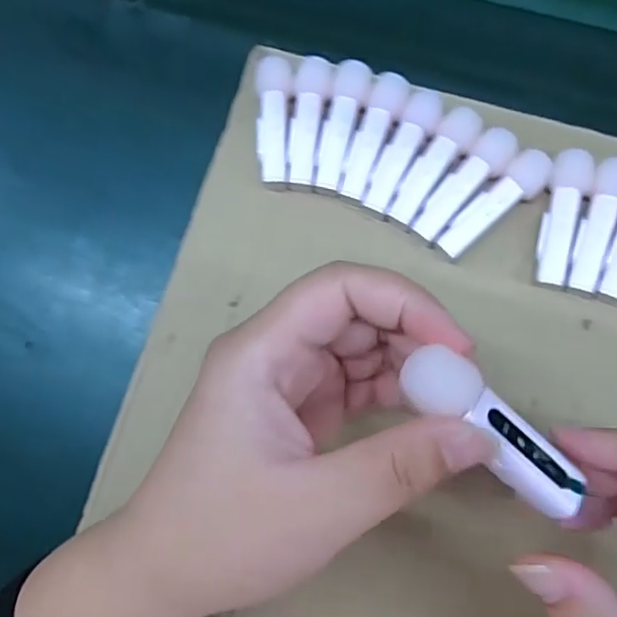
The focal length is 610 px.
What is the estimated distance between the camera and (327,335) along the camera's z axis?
0.590 feet

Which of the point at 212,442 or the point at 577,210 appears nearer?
the point at 212,442

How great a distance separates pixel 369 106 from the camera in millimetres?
293

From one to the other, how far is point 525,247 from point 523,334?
42 mm

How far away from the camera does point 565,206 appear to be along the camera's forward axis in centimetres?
27.7

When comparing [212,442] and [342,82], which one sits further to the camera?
[342,82]

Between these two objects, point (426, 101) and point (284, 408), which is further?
point (426, 101)

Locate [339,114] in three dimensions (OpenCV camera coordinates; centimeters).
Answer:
(1.5, -9.4, 29.4)

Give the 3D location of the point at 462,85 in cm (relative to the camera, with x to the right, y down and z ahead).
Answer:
(8.1, -11.8, 32.2)

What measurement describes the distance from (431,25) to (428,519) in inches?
9.93

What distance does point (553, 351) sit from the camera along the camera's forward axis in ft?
0.934

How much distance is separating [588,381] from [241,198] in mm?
187

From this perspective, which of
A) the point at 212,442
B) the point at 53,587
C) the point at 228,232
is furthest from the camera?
the point at 228,232

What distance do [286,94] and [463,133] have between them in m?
0.087

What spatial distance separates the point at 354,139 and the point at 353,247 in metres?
0.052

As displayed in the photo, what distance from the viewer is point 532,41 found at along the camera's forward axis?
1.035ft

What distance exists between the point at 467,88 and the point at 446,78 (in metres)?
0.013

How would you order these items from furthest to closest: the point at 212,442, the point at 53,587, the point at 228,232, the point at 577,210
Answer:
the point at 228,232
the point at 577,210
the point at 53,587
the point at 212,442

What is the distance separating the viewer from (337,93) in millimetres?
295

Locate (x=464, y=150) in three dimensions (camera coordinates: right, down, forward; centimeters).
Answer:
(7.3, -7.4, 28.6)

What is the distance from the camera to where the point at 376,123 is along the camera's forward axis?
29.2cm

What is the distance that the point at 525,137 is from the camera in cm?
28.4

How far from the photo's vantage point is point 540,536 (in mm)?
278
